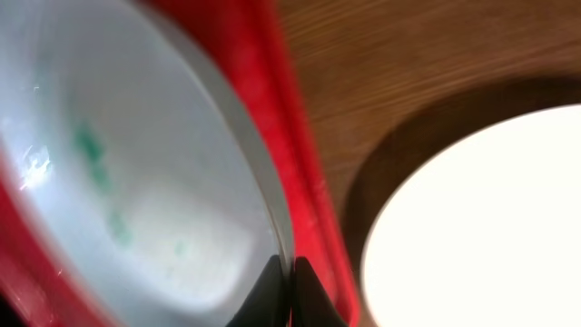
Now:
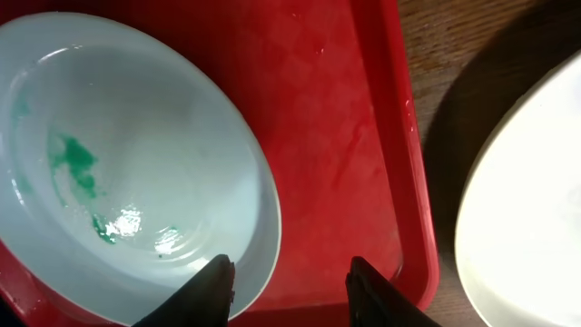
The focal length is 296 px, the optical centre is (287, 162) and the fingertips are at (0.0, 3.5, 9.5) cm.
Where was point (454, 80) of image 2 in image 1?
[361, 164]
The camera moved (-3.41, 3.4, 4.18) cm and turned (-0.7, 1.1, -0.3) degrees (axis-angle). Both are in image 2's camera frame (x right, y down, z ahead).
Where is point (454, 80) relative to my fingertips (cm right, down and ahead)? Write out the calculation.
Match in image 1: (361, 164)
Lens distortion: small
Corrected for the turn = (361, 164) rotated by (0.7, -1.1, 0.3) degrees = (355, 161)
Shift in x = 355 − 454 = -99 px
Pixels from centre = 355 − 287 = 68 px
Depth = (focal length × move right − pixels from centre × move ahead) / shift = (296 × (-3.41) − 68 × 4.18) / (-99) = (-1009.36 − 284.24) / (-99) = -1293.6 / (-99) = 13.1 cm
Right of the camera = (x − centre x) × depth / focal length = (454 − 287) × 13.1 / 296 = 7.4 cm
Down from the camera = (y − centre y) × depth / focal length = (80 − 162) × 13.1 / 296 = -3.6 cm
Offset = (right, down, depth) − fingertips = (7.4, -3.6, 13.1) − (0.0, 3.5, 9.5) = (7.4, -7.1, 3.6) cm
Between the fingers? no
